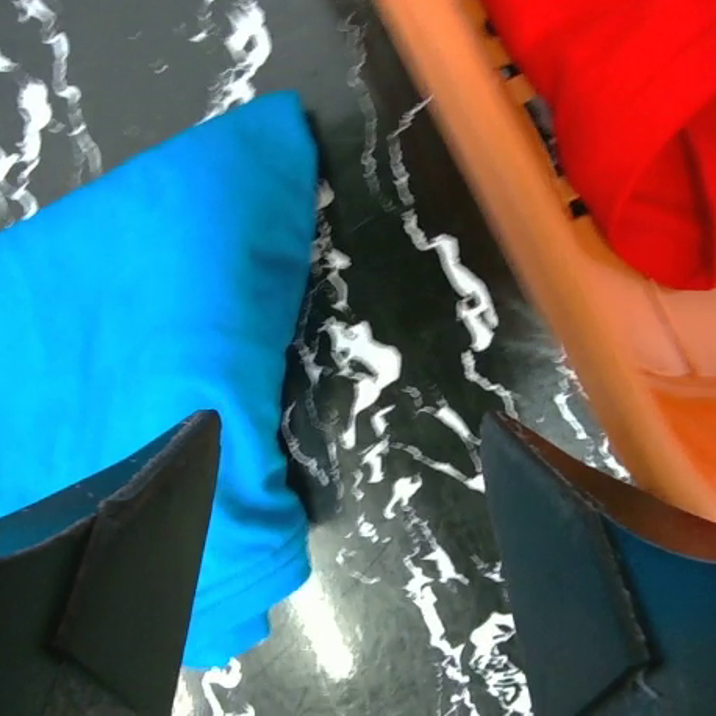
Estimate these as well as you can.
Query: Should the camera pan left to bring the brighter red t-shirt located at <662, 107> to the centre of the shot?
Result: no
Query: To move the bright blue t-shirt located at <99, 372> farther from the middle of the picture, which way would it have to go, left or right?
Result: left
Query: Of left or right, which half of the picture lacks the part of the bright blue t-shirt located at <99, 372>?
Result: right
